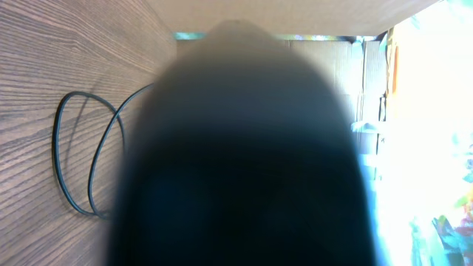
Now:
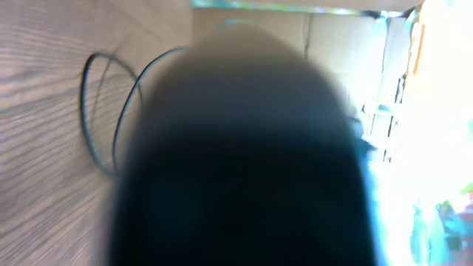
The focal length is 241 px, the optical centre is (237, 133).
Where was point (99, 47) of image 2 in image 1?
[75, 86]
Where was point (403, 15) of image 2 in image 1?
[376, 39]
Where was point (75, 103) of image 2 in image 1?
[47, 144]
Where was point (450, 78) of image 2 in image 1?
[428, 95]
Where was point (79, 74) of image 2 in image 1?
[52, 115]
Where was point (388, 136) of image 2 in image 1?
[376, 153]
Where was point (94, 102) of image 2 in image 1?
[69, 140]
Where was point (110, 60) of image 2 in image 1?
[87, 97]
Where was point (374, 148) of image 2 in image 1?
[364, 166]
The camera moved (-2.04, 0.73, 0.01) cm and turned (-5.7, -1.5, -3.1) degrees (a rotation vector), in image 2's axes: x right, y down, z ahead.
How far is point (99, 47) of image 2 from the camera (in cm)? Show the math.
Same point in image 1: (75, 86)
Lens distortion: small
With the camera's turn undone = (75, 86) rotated by (5.7, 1.5, 3.1) degrees = (83, 53)
Shift in x = 83 - 99 = -16 px
Pixels from centre = 83 - 237 = -154 px
Depth = (focal length * move right - pixels from centre * move ahead) / shift = (241 * (-2.04) - (-154) * 0.01) / (-16) = (-491.64 - (-1.54)) / (-16) = -490.1 / (-16) = 30.6 cm
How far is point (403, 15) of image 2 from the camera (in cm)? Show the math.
Same point in image 1: (376, 39)
Lens distortion: small
With the camera's turn undone = (376, 39) rotated by (5.7, 1.5, 3.1) degrees = (397, 17)
Shift in x = 397 - 403 = -6 px, too small to triangulate
Depth ~ 88.1 cm
